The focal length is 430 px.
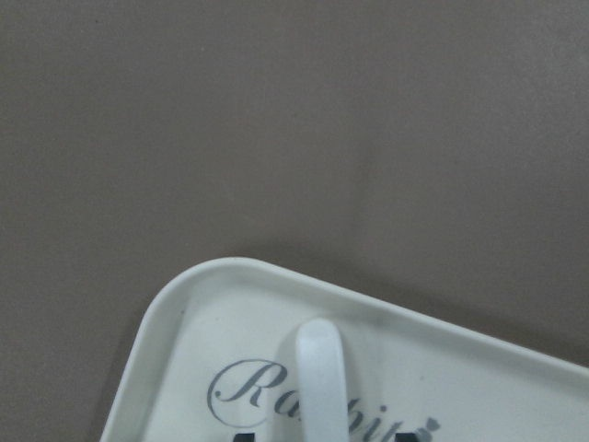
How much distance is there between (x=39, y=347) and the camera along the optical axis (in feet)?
0.53

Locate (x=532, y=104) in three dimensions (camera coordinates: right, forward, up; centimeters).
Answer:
(9.6, 17.3, 4.8)

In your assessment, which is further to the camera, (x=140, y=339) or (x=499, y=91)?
(x=499, y=91)

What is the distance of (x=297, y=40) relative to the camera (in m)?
0.17

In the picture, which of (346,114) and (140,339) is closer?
(140,339)

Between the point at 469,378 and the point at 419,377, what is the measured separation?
2.0 cm

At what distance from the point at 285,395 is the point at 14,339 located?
10.5 centimetres

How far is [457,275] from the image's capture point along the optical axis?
0.17m

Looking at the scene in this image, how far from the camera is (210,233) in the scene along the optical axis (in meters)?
0.17

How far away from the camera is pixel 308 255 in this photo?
6.58 inches

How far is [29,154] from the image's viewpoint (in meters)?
0.17

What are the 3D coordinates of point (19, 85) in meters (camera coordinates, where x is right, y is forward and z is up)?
(-0.109, 0.169, 0.055)

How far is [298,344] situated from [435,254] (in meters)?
0.06

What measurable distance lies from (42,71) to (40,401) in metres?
0.13

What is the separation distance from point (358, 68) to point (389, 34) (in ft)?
0.06

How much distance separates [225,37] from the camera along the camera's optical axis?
0.17 meters

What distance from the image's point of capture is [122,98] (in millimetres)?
169

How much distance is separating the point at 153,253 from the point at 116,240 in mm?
15

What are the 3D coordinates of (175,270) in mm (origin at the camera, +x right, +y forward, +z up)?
(-46, 166, -18)

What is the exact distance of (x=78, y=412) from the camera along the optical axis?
16.1cm
